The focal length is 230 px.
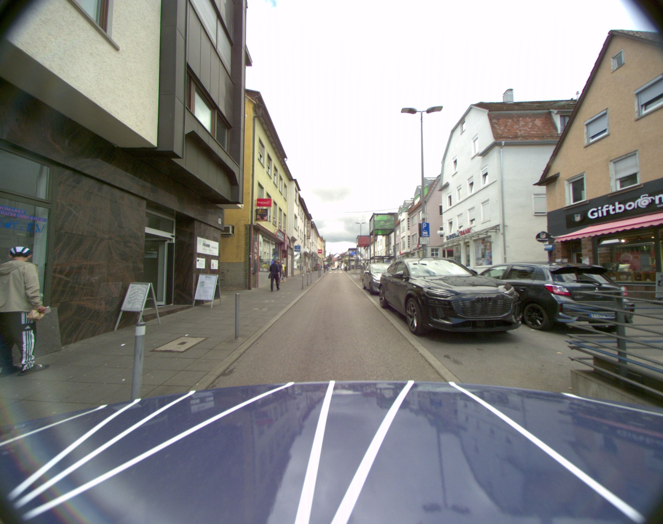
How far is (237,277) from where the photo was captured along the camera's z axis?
40.6 ft

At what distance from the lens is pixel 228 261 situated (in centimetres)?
1244

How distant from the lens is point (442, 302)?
13.8ft

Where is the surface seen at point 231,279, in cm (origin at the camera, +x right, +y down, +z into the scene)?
(-538, 78, 1241)

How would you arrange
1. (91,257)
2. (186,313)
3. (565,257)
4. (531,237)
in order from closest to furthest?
(91,257), (186,313), (565,257), (531,237)

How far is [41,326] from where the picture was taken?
3.23 metres

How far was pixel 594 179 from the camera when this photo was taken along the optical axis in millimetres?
11098

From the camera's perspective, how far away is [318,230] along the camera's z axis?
175 feet

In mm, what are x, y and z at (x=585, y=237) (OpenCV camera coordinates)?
(10582, -1153, 9752)

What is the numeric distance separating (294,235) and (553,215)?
19.0m

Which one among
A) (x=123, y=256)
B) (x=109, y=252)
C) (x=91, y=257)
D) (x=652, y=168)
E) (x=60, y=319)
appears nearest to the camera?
(x=60, y=319)

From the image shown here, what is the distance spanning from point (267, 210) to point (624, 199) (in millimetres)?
17960

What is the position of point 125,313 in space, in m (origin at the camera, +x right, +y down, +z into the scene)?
(-4.46, 1.05, 5.01)

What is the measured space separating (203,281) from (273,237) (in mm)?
8765

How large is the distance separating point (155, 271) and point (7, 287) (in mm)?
6793

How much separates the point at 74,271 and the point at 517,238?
22574mm

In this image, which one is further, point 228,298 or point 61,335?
point 228,298

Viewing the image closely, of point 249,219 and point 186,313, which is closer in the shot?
point 186,313

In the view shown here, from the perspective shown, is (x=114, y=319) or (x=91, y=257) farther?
(x=114, y=319)

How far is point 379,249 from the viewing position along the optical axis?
225ft

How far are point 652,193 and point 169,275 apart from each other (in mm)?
18031

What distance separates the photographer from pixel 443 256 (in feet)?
103

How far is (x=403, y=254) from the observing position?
144 feet
